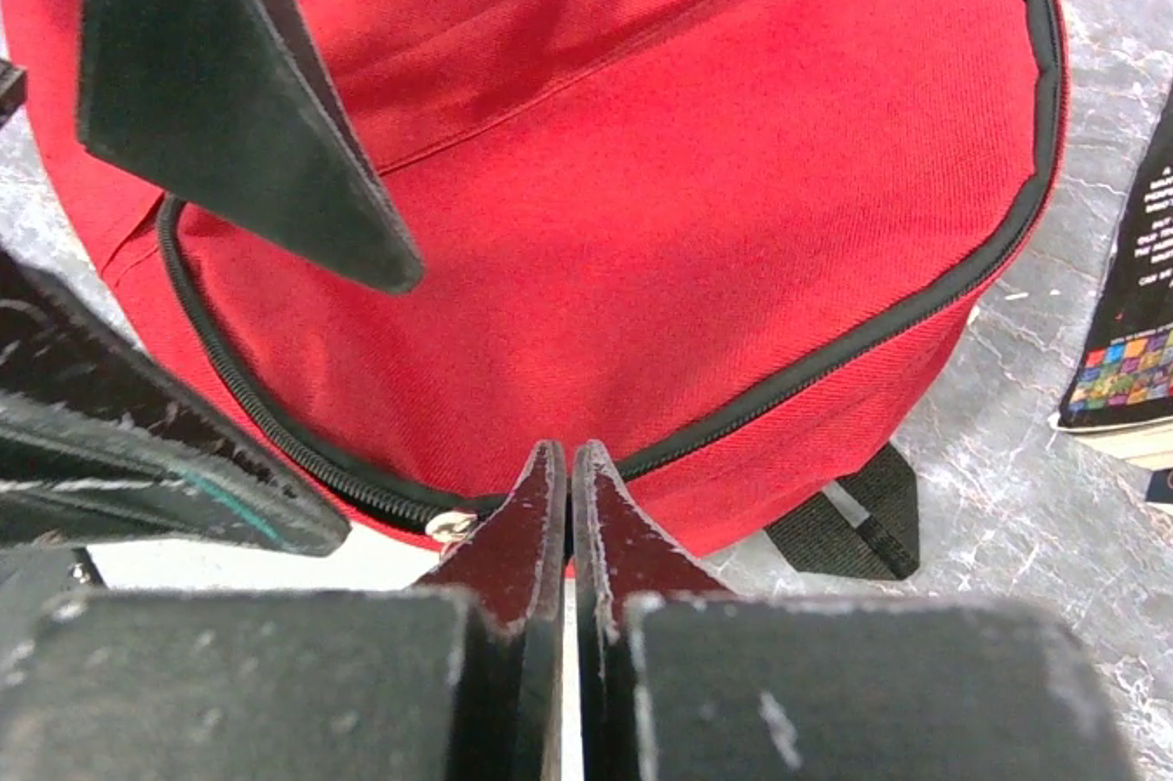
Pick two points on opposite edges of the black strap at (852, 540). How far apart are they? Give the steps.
True size ≈ 4.6 cm
Edge pixels: (809, 571), (915, 498)
Apparent size = √((915 − 809)² + (571 − 498)²) = 129 px
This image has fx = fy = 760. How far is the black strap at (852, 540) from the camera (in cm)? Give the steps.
Distance from the camera = focal length × true size / apparent size = 760 × 4.6 / 129 = 27.1 cm
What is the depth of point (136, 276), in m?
0.25
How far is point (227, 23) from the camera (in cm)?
13.0
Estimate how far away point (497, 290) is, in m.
0.24
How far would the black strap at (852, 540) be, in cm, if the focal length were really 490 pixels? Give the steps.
Distance from the camera = focal length × true size / apparent size = 490 × 4.6 / 129 = 17.5 cm
